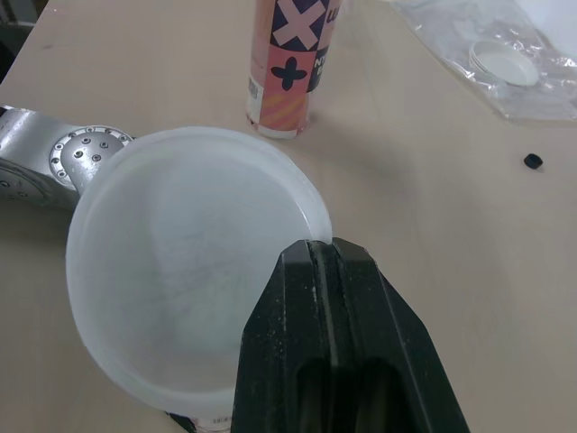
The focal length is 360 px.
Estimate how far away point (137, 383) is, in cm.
9.1
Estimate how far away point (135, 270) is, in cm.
10.3
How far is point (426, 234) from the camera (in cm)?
31.0
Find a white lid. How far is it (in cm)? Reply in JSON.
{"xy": [185, 221], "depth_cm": 10.8}
